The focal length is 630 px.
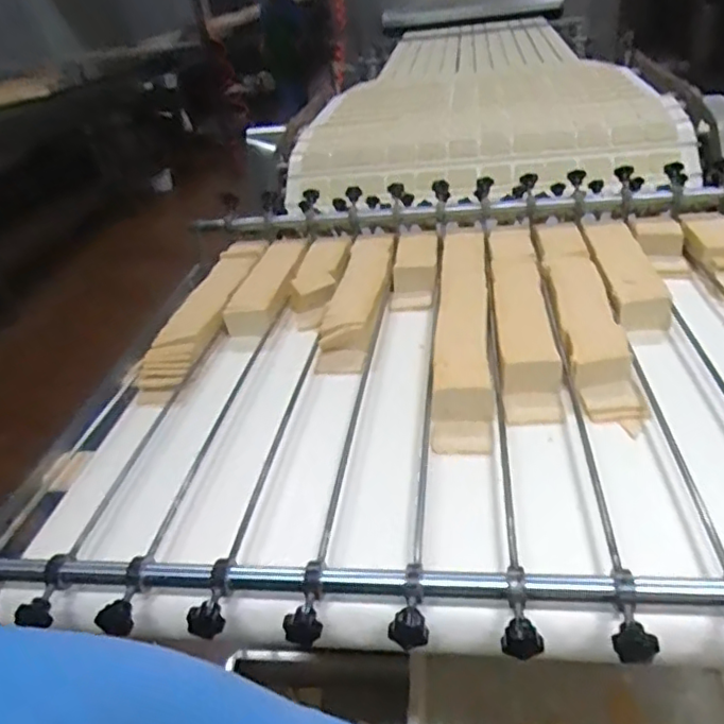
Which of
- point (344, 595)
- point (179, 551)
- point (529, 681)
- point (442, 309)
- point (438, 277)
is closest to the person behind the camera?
point (344, 595)

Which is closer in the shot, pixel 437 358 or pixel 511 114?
pixel 437 358

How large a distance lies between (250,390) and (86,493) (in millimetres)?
261

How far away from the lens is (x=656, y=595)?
0.556 meters

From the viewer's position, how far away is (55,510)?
0.827 m

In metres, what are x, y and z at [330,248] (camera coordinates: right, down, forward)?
(-0.062, -0.225, 1.254)

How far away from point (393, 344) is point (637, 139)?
1112 mm

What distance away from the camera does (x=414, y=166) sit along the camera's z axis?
1774 millimetres

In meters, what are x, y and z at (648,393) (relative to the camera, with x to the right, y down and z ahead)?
(0.370, 0.040, 0.815)

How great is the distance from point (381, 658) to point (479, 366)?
31.43 inches

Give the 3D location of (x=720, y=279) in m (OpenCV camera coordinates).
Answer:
(0.582, -0.134, 1.025)

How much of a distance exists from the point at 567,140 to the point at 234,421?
129.5 cm

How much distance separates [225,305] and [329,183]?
2.769ft

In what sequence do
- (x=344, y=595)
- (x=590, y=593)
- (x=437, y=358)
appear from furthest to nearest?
(x=437, y=358) → (x=344, y=595) → (x=590, y=593)

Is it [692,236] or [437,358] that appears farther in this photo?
[692,236]

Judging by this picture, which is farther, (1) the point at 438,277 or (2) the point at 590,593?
(1) the point at 438,277

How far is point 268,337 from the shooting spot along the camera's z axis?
42.52 inches

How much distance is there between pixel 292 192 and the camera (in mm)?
1889

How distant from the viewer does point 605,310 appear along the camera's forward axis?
36.82 inches

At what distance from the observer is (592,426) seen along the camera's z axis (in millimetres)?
807

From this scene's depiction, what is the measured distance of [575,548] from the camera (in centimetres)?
75.4

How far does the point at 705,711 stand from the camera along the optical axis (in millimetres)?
1215

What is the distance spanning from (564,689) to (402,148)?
4.682ft
